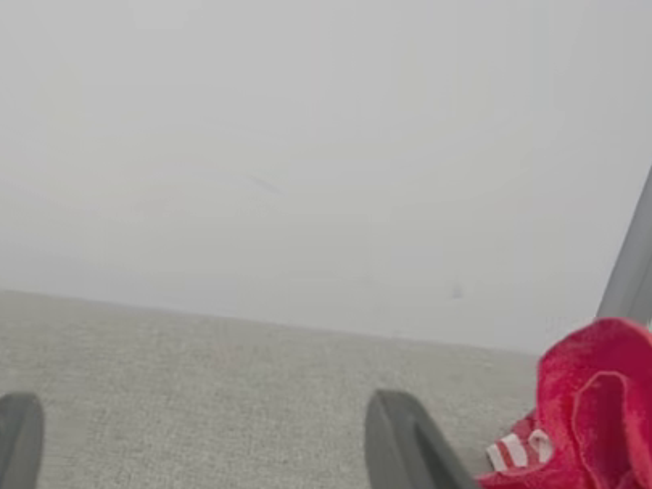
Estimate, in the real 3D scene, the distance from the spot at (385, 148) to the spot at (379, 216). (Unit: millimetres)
Approximately 51 millimetres.

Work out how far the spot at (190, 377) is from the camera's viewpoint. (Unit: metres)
Approximately 0.355 metres.

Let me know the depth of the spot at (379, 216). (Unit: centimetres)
58.6 centimetres, roughly.

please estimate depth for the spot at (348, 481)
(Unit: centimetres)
It's roughly 31.0 centimetres from the lens.

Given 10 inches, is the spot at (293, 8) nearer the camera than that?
No.

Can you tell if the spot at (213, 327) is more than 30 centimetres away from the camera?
Yes.

